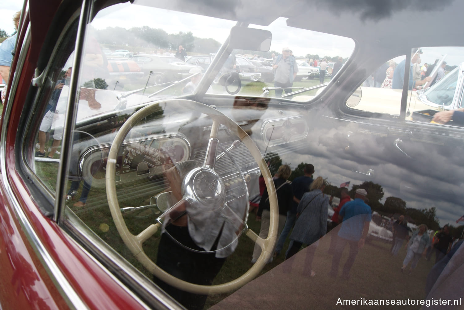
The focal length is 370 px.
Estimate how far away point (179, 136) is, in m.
1.043
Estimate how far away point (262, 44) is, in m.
1.102
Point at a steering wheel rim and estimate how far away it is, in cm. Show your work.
Location: (152, 228)
Opposite edges: (130, 117), (244, 284)
Size in pixels = sqrt((244 - 130)^2 + (284 - 117)^2) = 202 px
Physical size ≈ 48.5 cm
Distance from the camera = focal length * physical size / size in pixels = 370 * 48.5 / 202 = 88.8 cm
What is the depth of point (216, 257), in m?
0.935
